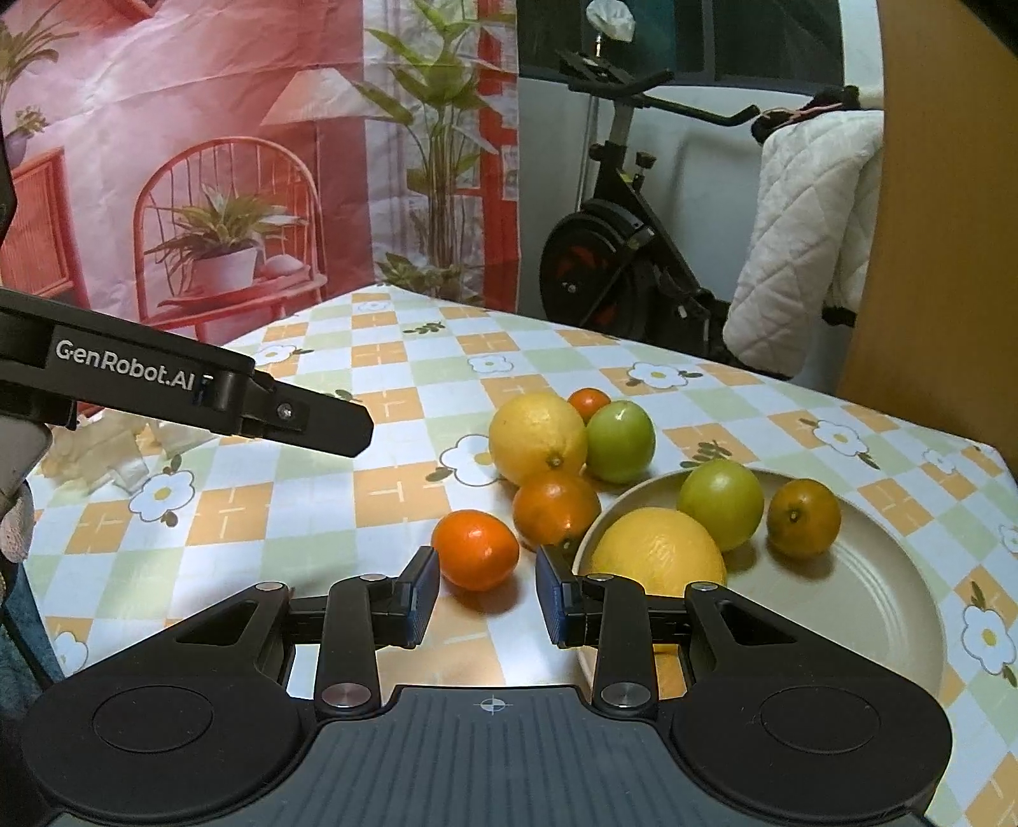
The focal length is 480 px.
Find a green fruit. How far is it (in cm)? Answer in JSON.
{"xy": [721, 495], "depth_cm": 20.9}
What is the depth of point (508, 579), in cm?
22.6
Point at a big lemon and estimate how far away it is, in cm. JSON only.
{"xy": [537, 437], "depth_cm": 24.9}
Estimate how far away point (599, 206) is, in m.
1.160
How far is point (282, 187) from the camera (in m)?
0.804
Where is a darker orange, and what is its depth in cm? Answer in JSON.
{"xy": [557, 507], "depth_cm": 22.0}
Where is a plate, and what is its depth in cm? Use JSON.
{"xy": [821, 598], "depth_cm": 19.2}
